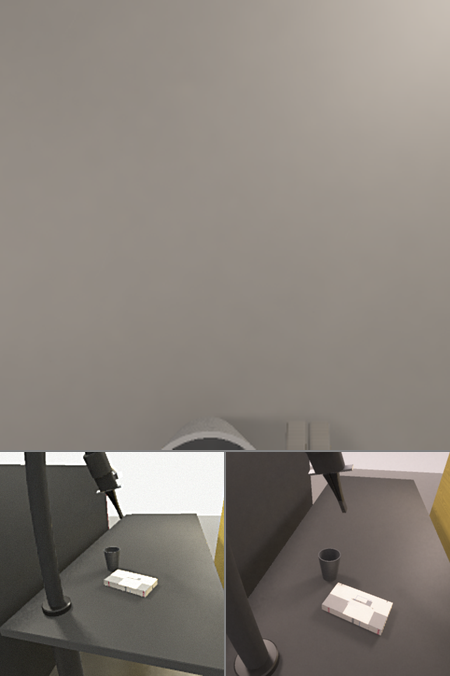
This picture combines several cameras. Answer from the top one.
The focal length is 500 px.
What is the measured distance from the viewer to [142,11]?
0.382 metres

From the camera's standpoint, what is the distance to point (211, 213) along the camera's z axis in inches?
14.08

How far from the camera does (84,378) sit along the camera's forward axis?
337mm

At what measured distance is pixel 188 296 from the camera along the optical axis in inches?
13.67

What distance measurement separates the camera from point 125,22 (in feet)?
1.247

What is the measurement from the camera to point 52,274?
348 mm
